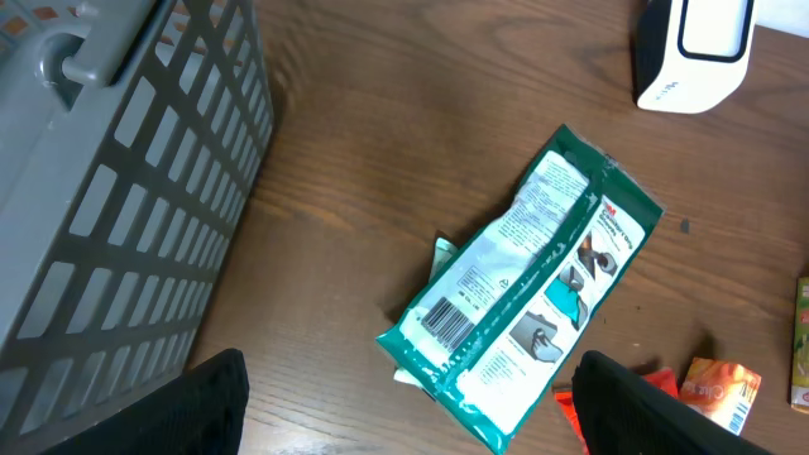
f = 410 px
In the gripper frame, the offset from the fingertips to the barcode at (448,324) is 1.3 in right, 5.8 in down and 7.8 in forward.
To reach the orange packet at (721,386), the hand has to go right.
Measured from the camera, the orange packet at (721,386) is 13.8 in away.
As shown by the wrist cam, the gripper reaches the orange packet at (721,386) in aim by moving down.
